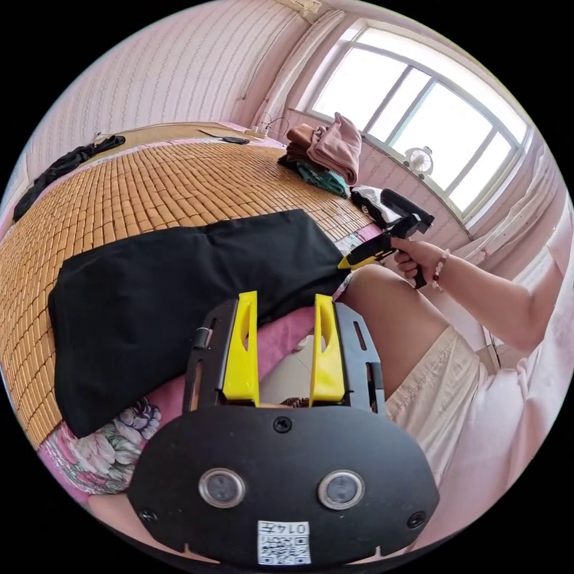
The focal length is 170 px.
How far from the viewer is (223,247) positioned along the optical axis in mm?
270

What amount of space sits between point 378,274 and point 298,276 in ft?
0.669

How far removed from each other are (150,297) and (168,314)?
37 millimetres

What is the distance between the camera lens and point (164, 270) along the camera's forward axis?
205mm

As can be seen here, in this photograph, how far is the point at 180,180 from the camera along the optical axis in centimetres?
35.8

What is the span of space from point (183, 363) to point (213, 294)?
9.9 cm

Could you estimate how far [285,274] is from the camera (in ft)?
0.949

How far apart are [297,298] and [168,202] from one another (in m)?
0.362

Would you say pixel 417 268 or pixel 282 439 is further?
pixel 417 268

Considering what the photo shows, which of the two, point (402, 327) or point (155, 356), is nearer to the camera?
point (155, 356)

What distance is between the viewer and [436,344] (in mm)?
198

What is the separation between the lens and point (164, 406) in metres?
0.132

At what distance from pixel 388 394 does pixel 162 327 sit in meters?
0.339

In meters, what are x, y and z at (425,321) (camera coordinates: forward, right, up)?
(0.237, 0.239, -0.050)

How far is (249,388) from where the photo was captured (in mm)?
62

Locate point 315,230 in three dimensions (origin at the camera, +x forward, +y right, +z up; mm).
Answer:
(409, 67, 158)

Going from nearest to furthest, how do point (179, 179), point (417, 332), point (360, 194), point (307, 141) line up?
point (417, 332) → point (179, 179) → point (307, 141) → point (360, 194)

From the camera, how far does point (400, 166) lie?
1.080 meters

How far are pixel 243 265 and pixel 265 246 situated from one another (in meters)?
0.068

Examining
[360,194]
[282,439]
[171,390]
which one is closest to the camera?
[282,439]

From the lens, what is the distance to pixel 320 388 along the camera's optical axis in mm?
63

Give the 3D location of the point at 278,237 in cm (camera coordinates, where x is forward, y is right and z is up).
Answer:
(34.0, -2.2, 11.6)

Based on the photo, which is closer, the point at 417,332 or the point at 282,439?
the point at 282,439
